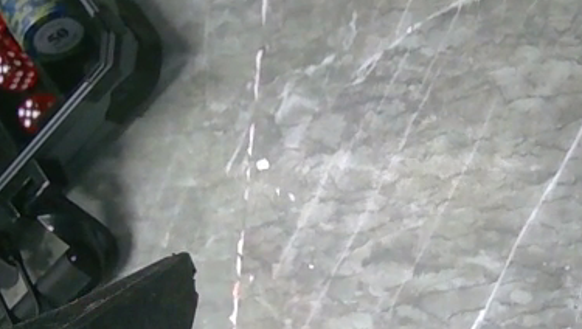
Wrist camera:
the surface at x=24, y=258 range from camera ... 440 millimetres
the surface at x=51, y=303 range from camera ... 409 millimetres
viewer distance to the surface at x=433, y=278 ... 321 millimetres
